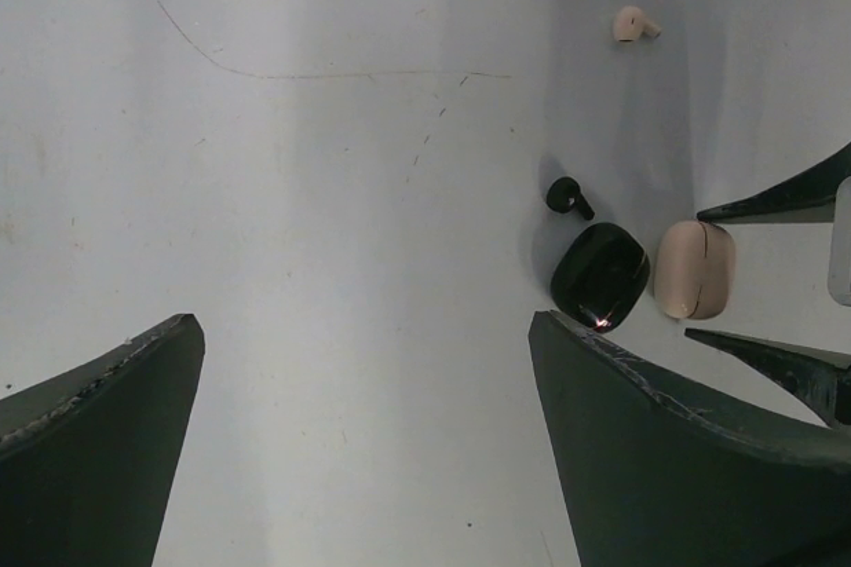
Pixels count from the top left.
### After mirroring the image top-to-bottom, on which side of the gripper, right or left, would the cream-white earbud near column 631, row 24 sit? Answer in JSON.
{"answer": "right"}

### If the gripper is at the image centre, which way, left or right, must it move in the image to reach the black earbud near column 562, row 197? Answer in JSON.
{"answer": "right"}

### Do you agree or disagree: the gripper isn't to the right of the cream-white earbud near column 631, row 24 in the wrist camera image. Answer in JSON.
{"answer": "agree"}

